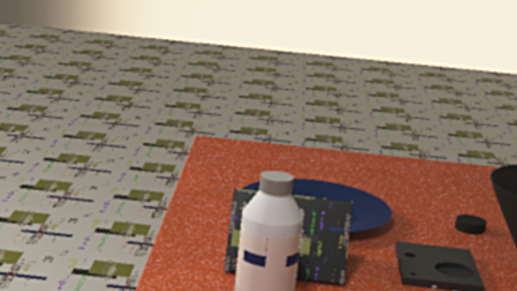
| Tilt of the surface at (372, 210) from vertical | 77 degrees |
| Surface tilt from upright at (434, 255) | 90 degrees |
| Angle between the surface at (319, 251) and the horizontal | 57 degrees |
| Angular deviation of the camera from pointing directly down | 74 degrees |
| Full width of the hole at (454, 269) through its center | 4 centimeters |
